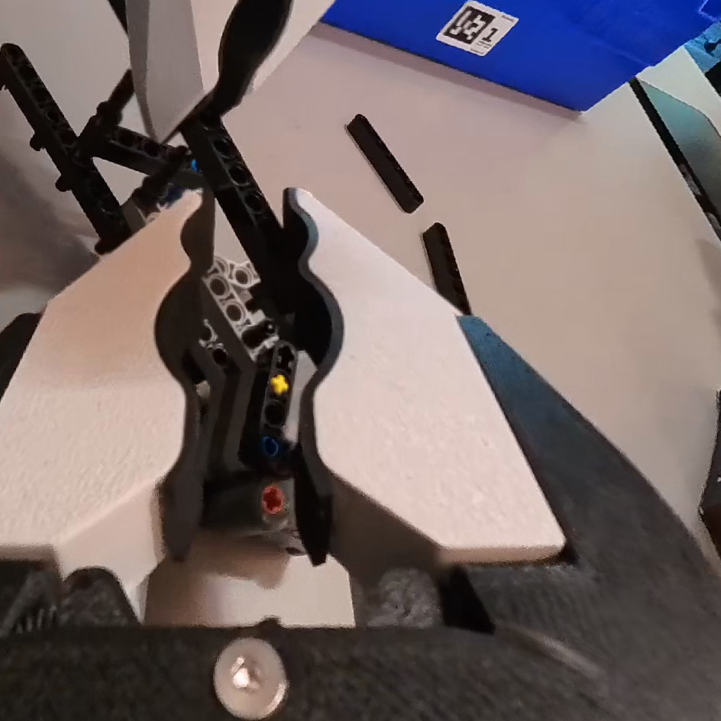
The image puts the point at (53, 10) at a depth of 21.4cm.
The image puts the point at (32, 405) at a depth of 7.4cm.
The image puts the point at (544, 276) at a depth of 32.5cm.
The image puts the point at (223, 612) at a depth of 16.5cm.
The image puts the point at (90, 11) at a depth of 22.6cm.
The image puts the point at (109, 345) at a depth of 8.4cm.
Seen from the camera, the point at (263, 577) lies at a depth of 17.5cm.
